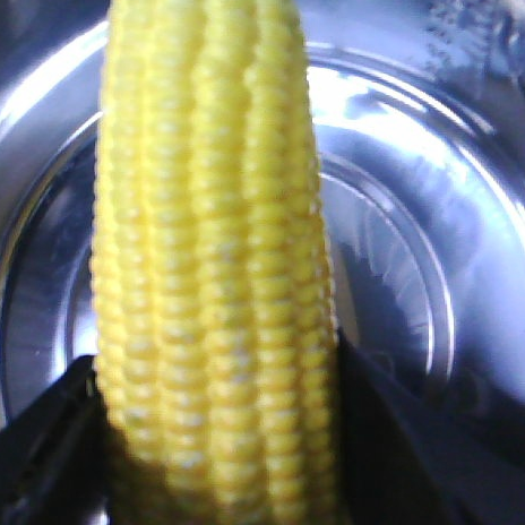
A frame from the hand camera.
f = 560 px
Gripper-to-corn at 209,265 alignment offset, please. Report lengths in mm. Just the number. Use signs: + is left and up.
[3, 37]
